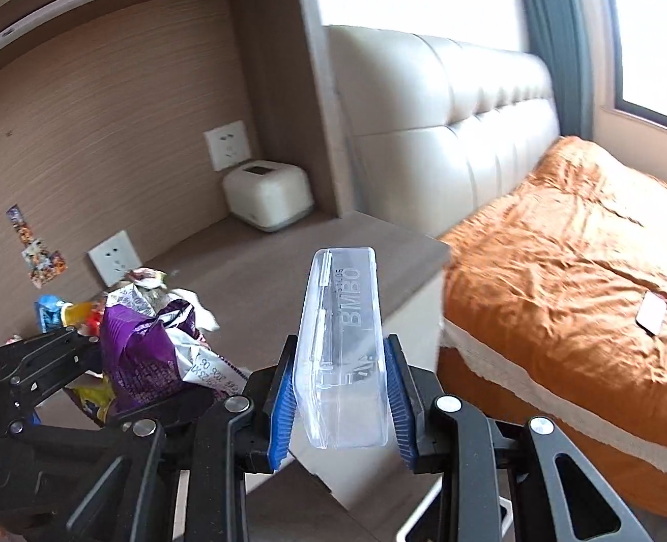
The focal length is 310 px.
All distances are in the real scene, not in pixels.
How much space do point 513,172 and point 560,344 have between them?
71.2cm

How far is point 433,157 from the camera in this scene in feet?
2.246

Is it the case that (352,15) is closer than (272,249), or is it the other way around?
(272,249)

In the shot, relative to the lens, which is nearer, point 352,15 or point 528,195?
point 352,15

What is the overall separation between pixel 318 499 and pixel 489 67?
1.514 meters

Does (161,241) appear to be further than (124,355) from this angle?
Yes

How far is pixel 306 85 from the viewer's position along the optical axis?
41.2cm

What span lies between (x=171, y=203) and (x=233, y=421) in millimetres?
568

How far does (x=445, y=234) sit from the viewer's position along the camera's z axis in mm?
768

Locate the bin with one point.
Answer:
[415, 539]

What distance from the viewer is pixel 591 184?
3.203 feet

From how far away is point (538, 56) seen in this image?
4.294 ft

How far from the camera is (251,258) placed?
47.4 centimetres

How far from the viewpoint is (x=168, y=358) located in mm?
113

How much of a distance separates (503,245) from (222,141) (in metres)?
0.773

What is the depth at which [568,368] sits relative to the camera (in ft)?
1.649

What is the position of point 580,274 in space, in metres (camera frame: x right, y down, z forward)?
(0.667, 0.010, 0.650)

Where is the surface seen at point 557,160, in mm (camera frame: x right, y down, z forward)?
(1050, -523, 1126)
